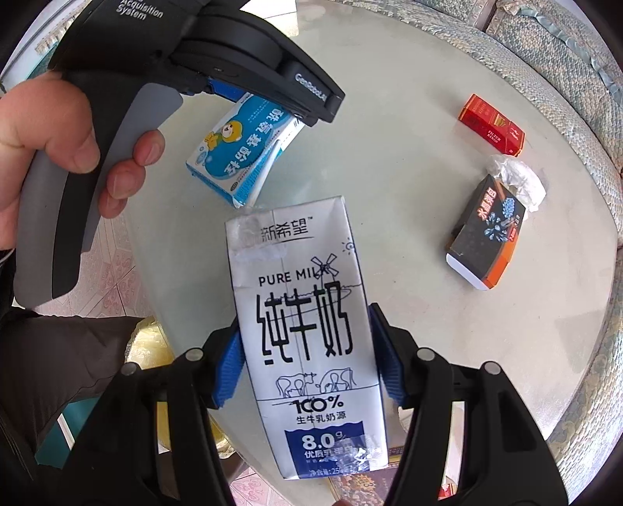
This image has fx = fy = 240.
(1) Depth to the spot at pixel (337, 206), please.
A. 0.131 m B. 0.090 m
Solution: B. 0.090 m
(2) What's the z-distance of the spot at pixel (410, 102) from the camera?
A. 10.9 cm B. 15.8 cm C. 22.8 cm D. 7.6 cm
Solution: C. 22.8 cm
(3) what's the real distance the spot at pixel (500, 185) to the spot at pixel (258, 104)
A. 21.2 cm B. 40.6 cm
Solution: A. 21.2 cm
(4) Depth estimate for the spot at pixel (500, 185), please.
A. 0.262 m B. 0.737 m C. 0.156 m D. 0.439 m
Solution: C. 0.156 m
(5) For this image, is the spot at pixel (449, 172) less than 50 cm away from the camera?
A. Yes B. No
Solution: A. Yes
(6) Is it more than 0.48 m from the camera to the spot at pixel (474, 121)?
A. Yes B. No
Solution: B. No
